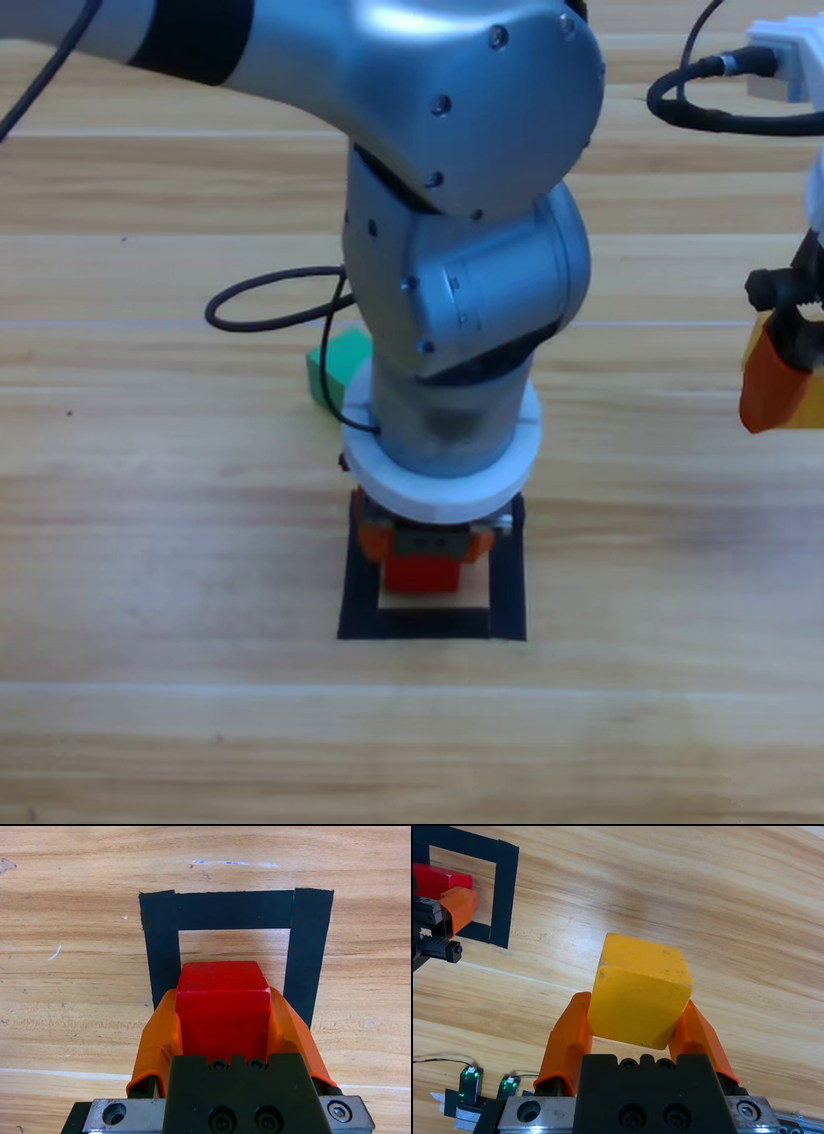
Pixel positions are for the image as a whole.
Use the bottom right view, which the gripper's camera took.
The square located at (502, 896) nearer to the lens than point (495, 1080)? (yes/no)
yes
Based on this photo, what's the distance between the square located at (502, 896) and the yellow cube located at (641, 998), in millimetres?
Around 210 mm.
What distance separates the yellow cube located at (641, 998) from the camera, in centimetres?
That's 11.4 cm.
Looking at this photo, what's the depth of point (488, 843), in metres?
Its depth is about 0.233 m.
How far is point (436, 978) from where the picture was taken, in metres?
Point (436, 978) sits about 0.287 m away.
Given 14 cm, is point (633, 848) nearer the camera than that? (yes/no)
no
